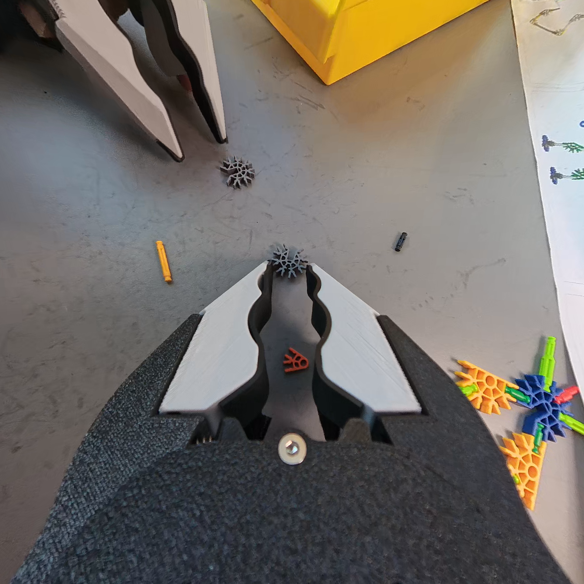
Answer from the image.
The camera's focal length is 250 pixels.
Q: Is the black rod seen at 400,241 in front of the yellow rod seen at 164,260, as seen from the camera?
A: no
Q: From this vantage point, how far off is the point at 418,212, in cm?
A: 17.8 cm
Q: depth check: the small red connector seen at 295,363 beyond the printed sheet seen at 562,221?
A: no
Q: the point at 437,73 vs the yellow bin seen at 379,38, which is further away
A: the point at 437,73
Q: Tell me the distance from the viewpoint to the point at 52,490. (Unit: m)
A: 0.117 m
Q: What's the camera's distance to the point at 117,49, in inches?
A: 4.6 in
